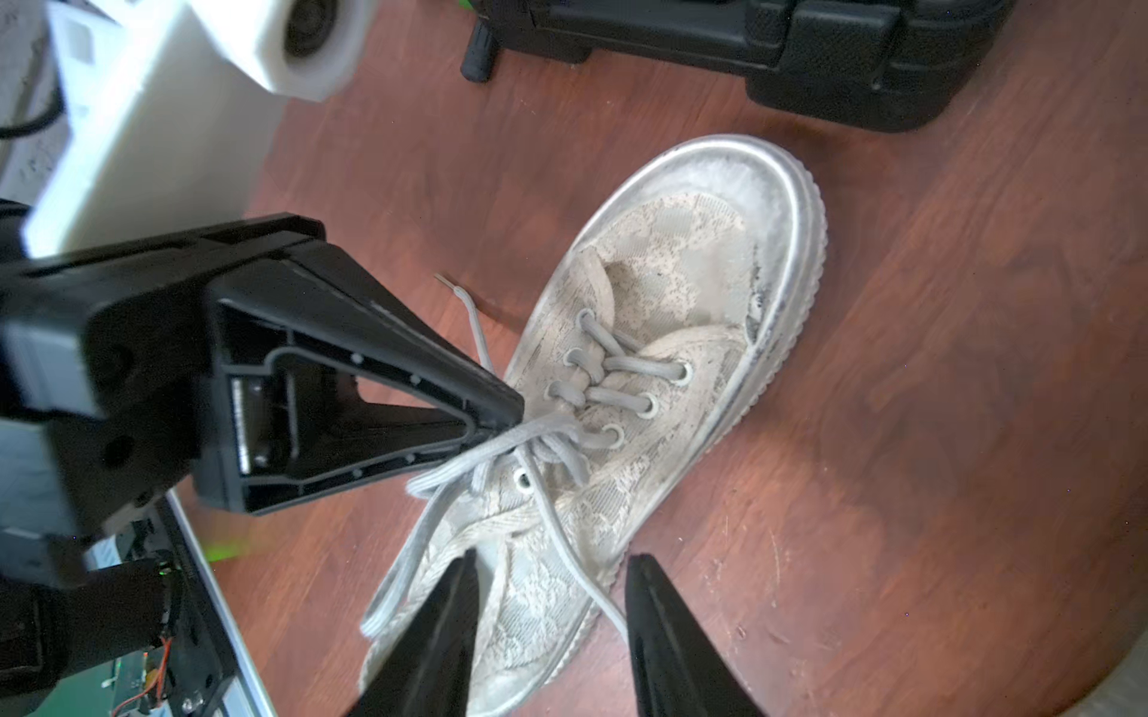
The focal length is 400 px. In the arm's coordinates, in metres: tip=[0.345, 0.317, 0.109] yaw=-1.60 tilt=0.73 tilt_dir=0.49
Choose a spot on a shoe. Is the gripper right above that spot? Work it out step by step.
Shoe: at (663, 327)
Spot straight below the gripper: (611, 533)
Error right in the picture: about 0.017 m
Error up in the picture: about 0.068 m
Picture right, in the arm's axes = (cos(yaw), sin(yaw)) = (cos(-1.60), sin(-1.60)) = (-0.029, -1.000)
Picture up, in the arm's axes = (-sin(yaw), cos(yaw)) = (1.000, -0.029)
Move = error right * picture right + error up * picture up = 0.017 * (-0.029, -1.000) + 0.068 * (1.000, -0.029) = (0.068, -0.019) m
Goal = tip + move = (0.345, 0.317) + (0.068, -0.019) = (0.413, 0.298) m
Length of the move = sqrt(0.068^2 + (-0.019)^2) = 0.071 m
Lined up (within 0.02 m)? 0.071 >= 0.02, so no
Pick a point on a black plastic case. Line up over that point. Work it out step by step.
Black plastic case: at (863, 63)
Spot straight below the gripper: (611, 533)
Error right in the picture: about 0.084 m
Error up in the picture: about 0.143 m
Picture right, in the arm's axes = (cos(yaw), sin(yaw)) = (cos(-1.60), sin(-1.60)) = (-0.029, -1.000)
Picture up, in the arm's axes = (-sin(yaw), cos(yaw)) = (1.000, -0.029)
Move = error right * picture right + error up * picture up = 0.084 * (-0.029, -1.000) + 0.143 * (1.000, -0.029) = (0.141, -0.088) m
Goal = tip + move = (0.345, 0.317) + (0.141, -0.088) = (0.486, 0.229) m
Length of the move = sqrt(0.141^2 + (-0.088)^2) = 0.166 m
Already lined up (within 0.02 m)? 0.166 >= 0.02, so no
